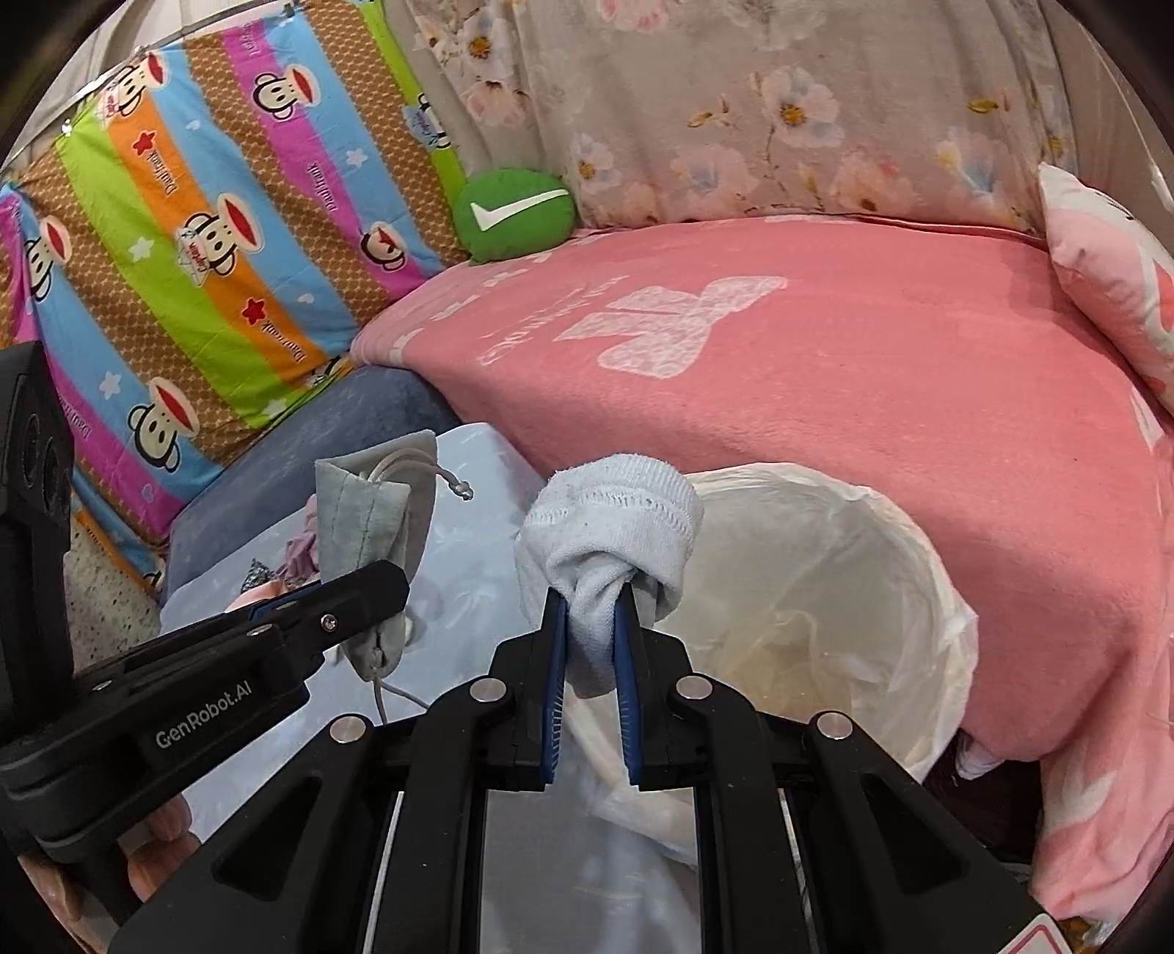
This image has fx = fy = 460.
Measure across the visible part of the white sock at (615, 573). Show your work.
Physical size ≈ 5.0 cm
Edges: (529, 510), (668, 613)
Size in pixels = √((668 − 529)² + (613 − 510)²) = 173 px
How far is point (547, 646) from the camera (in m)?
0.094
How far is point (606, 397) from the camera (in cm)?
42.6
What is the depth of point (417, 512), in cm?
17.3
